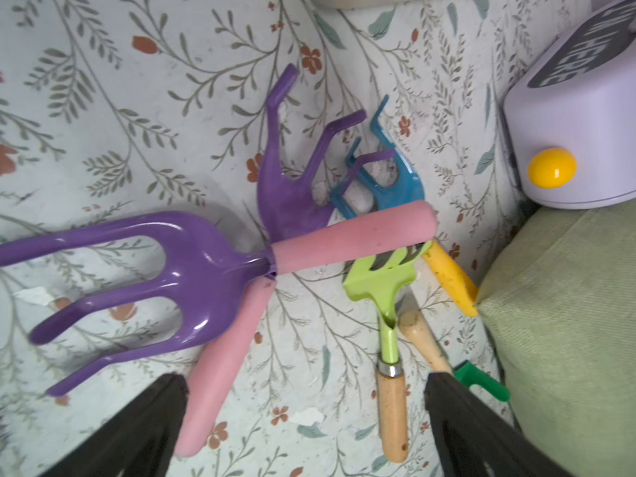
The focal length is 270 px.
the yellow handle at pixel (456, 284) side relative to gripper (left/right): Right
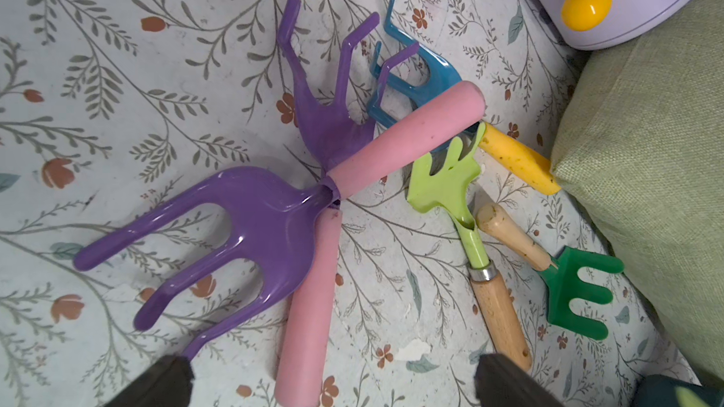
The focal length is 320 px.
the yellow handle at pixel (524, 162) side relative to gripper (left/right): Right
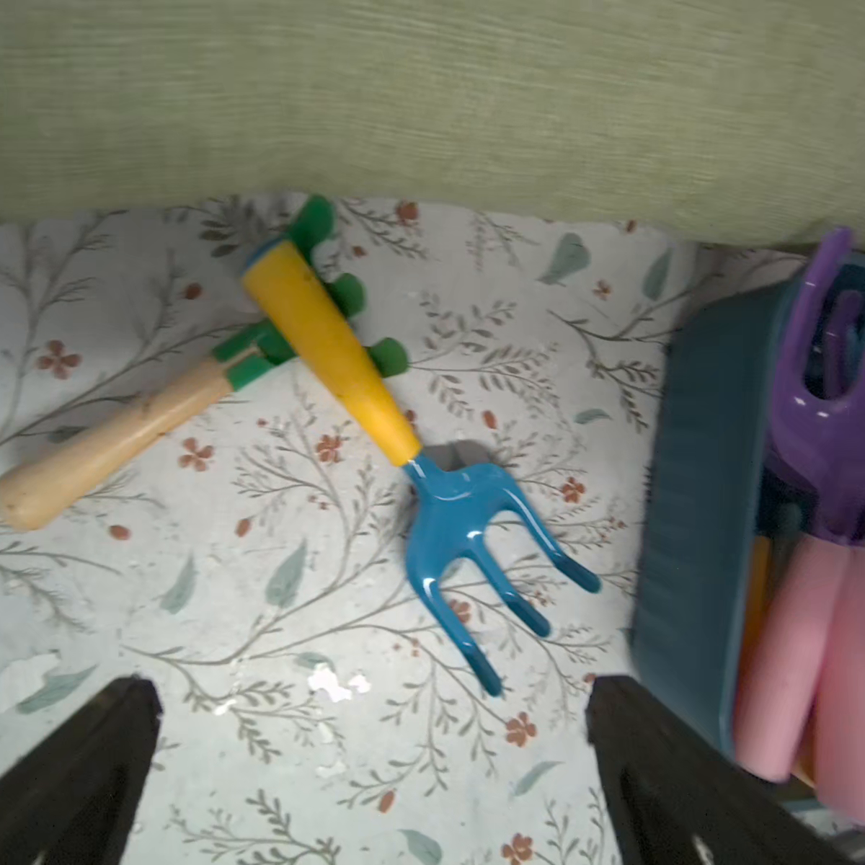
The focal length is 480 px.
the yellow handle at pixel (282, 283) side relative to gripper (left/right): Left
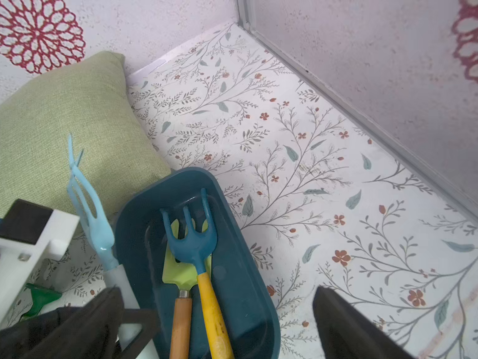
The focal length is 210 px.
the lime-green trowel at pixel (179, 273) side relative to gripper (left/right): Left
